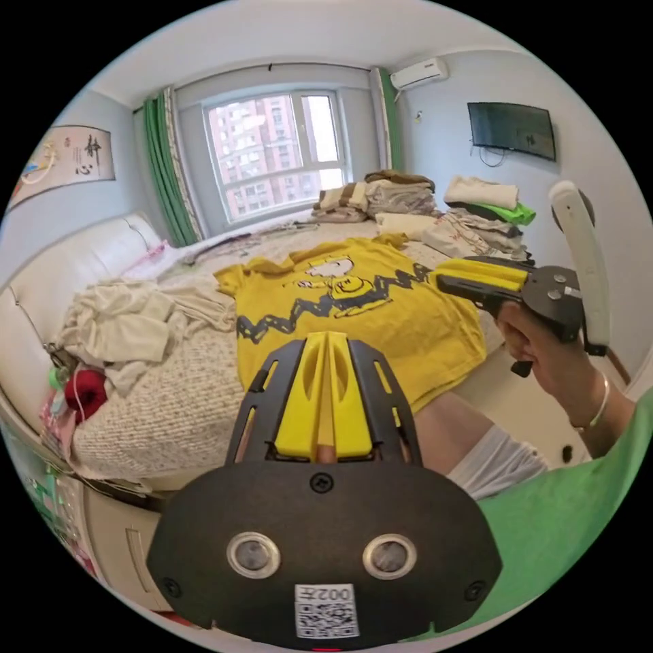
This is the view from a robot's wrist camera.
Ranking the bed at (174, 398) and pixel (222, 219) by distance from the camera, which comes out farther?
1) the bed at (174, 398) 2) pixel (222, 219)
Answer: 2
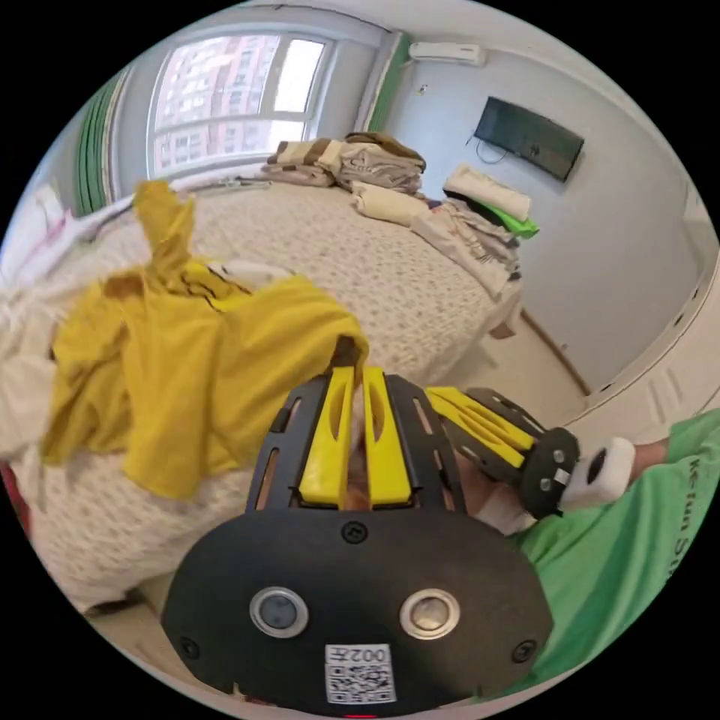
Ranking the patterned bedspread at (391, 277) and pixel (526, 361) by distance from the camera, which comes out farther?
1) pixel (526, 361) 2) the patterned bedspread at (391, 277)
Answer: 1
